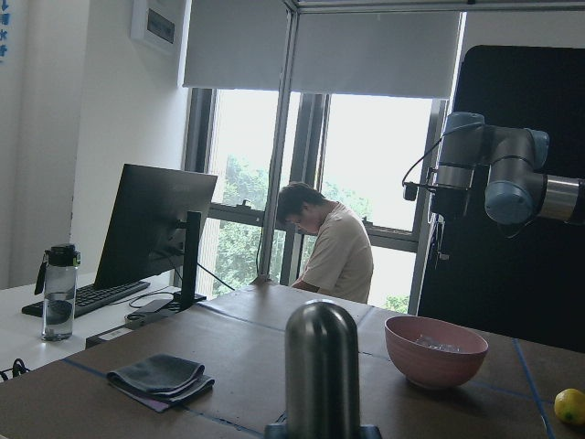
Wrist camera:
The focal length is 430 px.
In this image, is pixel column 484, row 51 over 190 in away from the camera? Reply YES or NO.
NO.
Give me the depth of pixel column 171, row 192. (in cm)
About 121.7 cm.
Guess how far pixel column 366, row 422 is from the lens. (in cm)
About 66.8 cm.
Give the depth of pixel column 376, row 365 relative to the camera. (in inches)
About 35.0 in.
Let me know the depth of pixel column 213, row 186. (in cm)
About 148.0 cm.
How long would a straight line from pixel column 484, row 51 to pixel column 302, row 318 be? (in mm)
About 2378 mm.
